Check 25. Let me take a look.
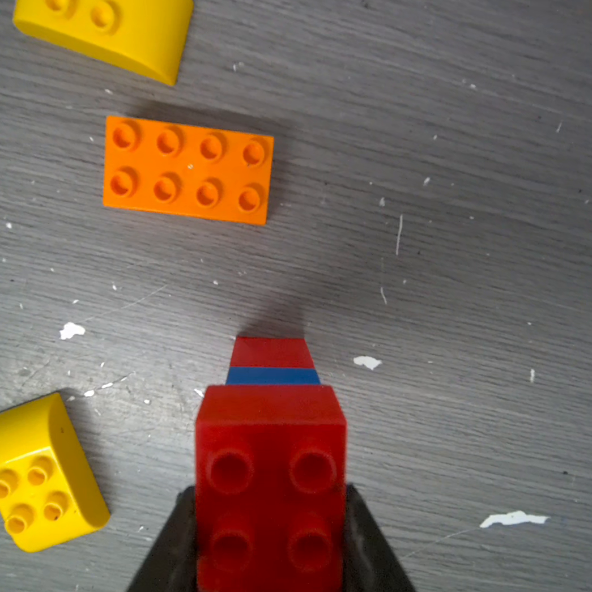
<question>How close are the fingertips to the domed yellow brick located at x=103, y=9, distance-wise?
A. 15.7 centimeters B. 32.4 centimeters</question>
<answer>A</answer>
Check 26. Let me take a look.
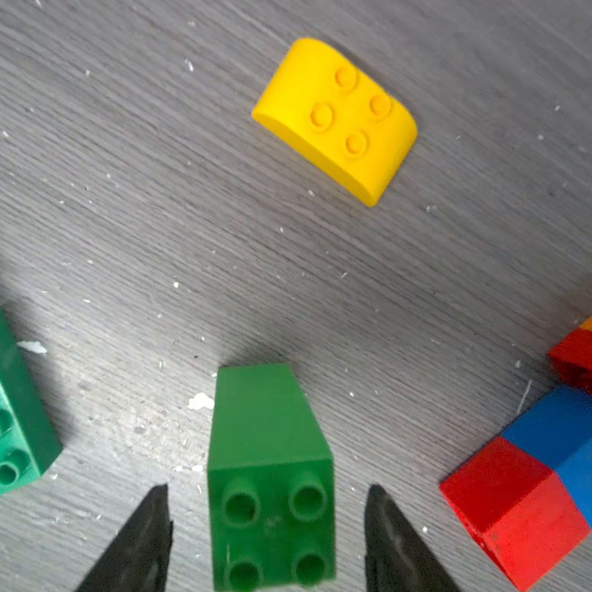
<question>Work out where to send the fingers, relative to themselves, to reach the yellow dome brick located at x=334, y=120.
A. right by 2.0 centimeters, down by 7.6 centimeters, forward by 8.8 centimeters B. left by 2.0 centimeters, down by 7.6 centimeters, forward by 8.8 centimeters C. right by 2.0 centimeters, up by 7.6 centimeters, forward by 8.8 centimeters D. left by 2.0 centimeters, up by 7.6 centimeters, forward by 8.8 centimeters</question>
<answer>C</answer>
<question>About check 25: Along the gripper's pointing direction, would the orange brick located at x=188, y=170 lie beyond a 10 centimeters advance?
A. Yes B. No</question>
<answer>B</answer>
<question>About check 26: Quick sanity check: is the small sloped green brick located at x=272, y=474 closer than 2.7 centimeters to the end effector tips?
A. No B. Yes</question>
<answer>B</answer>
